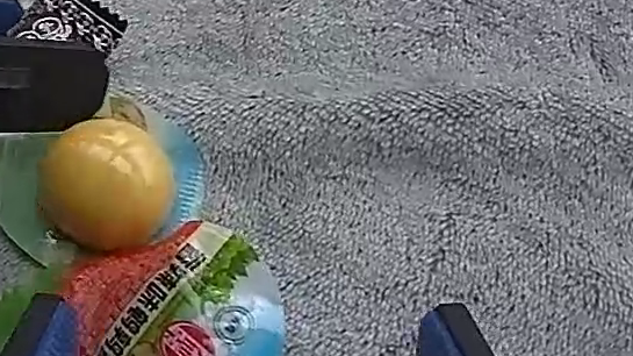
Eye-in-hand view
What's the distance to the orange ball from the camera position? 138 mm.
Would the orange ball go between two walls 14 mm apart? No.
